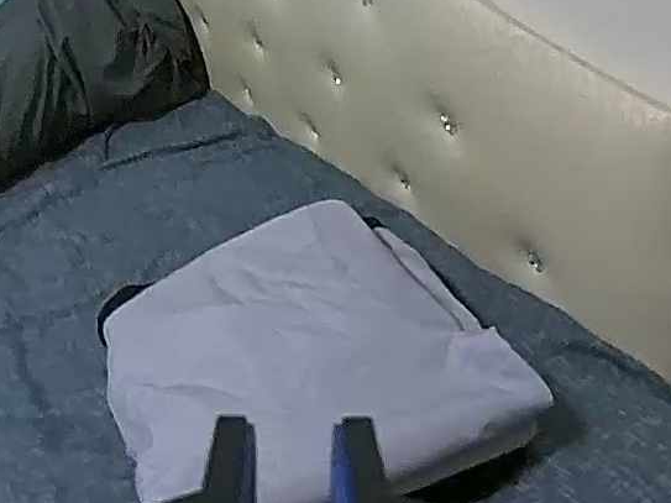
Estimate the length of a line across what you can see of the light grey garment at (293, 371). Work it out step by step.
Physical size: about 27.1 cm
Edges: (123, 436), (464, 307)
Apparent size = sqrt((464 - 123)^2 + (436 - 307)^2) = 365 px
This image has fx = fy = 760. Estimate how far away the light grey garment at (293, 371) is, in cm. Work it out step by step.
Depth = focal length * physical size / apparent size = 760 * 27.1 / 365 = 56.4 cm
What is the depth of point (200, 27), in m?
1.13
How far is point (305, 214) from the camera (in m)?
0.67
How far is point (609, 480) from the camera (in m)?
0.44
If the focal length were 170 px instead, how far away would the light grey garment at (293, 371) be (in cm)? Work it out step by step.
Depth = focal length * physical size / apparent size = 170 * 27.1 / 365 = 12.6 cm
